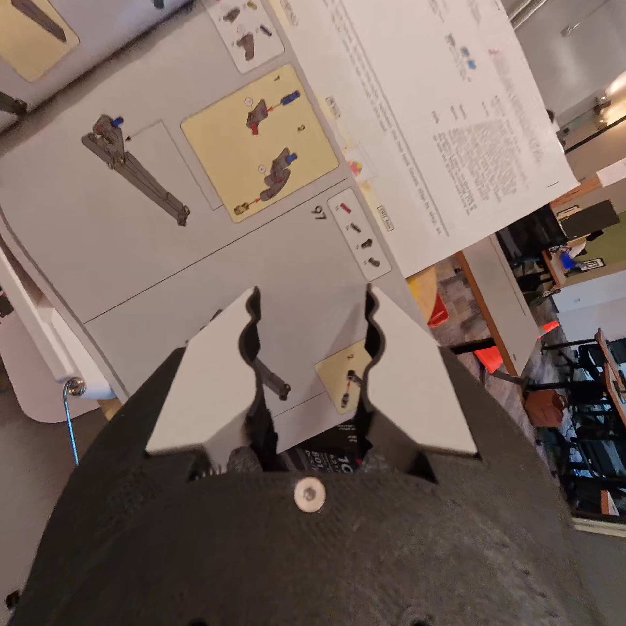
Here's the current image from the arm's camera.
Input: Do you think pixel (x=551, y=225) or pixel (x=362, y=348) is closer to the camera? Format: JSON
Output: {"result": "pixel (x=362, y=348)"}
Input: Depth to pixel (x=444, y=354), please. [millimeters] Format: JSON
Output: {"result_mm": 88}
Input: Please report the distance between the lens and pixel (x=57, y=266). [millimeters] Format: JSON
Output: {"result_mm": 155}
